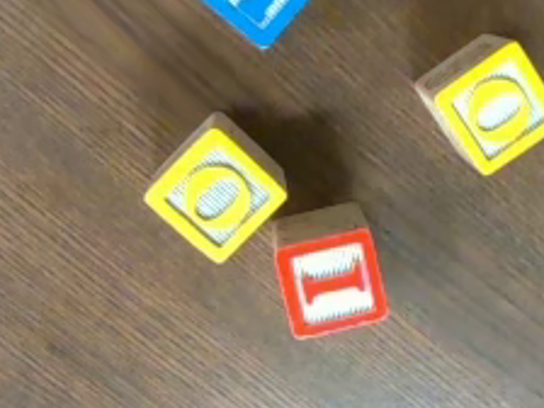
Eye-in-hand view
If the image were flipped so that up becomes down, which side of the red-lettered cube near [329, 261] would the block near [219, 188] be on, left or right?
left
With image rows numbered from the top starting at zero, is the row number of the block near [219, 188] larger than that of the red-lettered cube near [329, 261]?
no
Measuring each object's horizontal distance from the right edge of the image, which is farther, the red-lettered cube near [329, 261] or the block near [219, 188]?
the block
